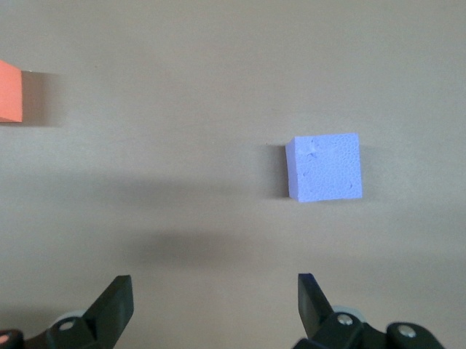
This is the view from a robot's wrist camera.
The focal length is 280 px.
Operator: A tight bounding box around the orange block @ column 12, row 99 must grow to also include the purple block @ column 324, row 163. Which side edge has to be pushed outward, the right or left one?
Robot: right
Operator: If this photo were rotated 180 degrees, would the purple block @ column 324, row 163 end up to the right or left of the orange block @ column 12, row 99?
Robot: left
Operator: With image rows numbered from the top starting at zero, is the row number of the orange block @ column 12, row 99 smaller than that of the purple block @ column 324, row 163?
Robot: yes
